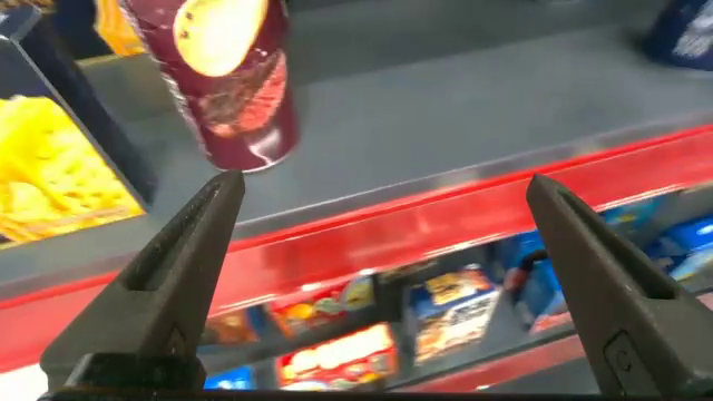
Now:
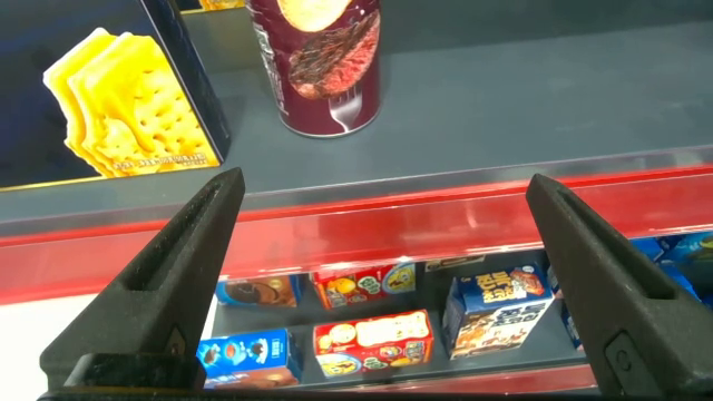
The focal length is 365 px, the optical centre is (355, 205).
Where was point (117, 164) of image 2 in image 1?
[30, 227]
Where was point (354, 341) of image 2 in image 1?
[318, 365]
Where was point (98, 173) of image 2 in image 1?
[9, 239]
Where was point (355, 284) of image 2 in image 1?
[313, 308]
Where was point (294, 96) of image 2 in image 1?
[212, 137]
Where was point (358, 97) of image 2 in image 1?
[275, 131]
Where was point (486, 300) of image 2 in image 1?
[438, 302]
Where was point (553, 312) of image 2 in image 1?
[503, 303]
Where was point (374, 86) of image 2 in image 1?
[291, 119]
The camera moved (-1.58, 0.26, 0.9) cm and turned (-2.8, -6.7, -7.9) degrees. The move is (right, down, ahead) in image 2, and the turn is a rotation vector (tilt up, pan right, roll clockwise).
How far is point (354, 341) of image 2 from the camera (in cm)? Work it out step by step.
Same point in image 1: (318, 365)
Lens distortion: small
With the camera's turn undone = (318, 365) rotated by (2.8, 6.7, 7.9) degrees = (341, 340)
Shift in x = 341 - 354 = -13 px
Pixels from centre = 341 - 355 = -14 px
Depth = (focal length * move right - pixels from centre * move ahead) / shift = (365 * (-1.58) - (-14) * 0.9) / (-13) = (-576.7 - (-12.6)) / (-13) = -564.1 / (-13) = 43.4 cm
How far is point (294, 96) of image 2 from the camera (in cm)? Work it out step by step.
Same point in image 1: (212, 137)
Lens distortion: small
With the camera's turn undone = (212, 137) rotated by (2.8, 6.7, 7.9) degrees = (269, 105)
Shift in x = 269 - 294 = -25 px
Pixels from centre = 269 - 355 = -86 px
Depth = (focal length * move right - pixels from centre * move ahead) / shift = (365 * (-1.58) - (-86) * 0.9) / (-25) = (-576.7 - (-77.4)) / (-25) = -499.3 / (-25) = 20.0 cm
